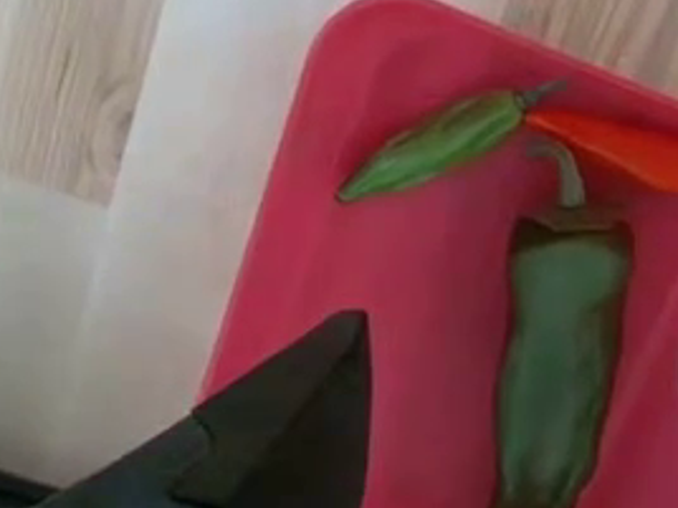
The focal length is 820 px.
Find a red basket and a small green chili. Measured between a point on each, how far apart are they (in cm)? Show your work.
Red basket: pixel (393, 228), depth ≈ 24.0 cm
Small green chili: pixel (433, 147), depth ≈ 22.1 cm
Gap across the image ≈ 2.5 cm
Depth gap = 24.0 − 22.1 = 1.9 cm
Straight-line distance = √(gap across the image² + depth gap²) = √(2.5² + 1.9²) = 3.1 cm
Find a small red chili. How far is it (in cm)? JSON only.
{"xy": [631, 150], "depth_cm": 22.3}
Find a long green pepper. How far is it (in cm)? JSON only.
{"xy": [552, 377], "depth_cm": 21.5}
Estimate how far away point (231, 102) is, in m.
0.233
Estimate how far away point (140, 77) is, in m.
0.231
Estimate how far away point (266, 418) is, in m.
0.074
